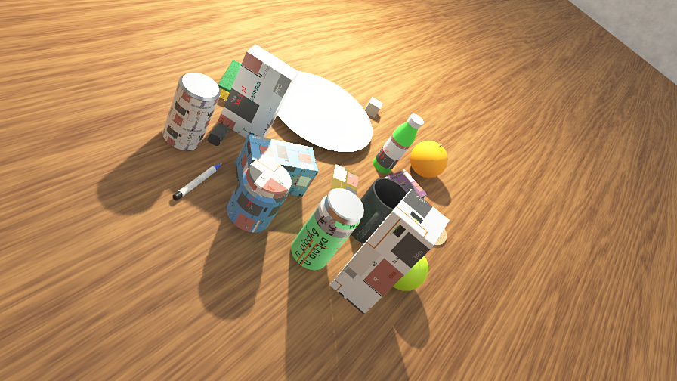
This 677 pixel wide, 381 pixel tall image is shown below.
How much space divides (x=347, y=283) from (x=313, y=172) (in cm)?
20.2

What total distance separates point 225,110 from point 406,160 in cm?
43.9

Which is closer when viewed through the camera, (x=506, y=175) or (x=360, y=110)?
(x=360, y=110)

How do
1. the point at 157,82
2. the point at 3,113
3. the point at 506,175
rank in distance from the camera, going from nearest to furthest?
the point at 3,113
the point at 157,82
the point at 506,175

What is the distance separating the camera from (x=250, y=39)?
1.175m

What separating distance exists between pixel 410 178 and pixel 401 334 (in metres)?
0.367

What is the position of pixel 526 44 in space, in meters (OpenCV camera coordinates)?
(0.825, -0.642, 2.193)

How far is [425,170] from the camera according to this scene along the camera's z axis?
109.2cm

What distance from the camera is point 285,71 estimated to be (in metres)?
0.851

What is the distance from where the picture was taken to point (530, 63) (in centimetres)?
204.9

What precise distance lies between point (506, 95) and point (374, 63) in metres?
0.559

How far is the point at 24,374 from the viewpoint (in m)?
0.535

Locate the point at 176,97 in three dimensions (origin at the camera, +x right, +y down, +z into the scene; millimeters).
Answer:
(-255, -146, 786)

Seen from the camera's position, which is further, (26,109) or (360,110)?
(360,110)

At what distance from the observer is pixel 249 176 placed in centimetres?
73.9

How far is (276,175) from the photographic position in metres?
0.764

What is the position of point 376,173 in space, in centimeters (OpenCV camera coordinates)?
(8.1, -3.6, 106.4)

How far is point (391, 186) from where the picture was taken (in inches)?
35.61

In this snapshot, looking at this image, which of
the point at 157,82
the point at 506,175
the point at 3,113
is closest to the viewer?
the point at 3,113

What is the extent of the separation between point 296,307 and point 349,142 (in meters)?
0.433

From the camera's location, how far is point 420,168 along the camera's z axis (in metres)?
1.095

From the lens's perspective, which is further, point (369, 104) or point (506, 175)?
point (506, 175)

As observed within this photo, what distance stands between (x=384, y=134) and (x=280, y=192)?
1.627 feet
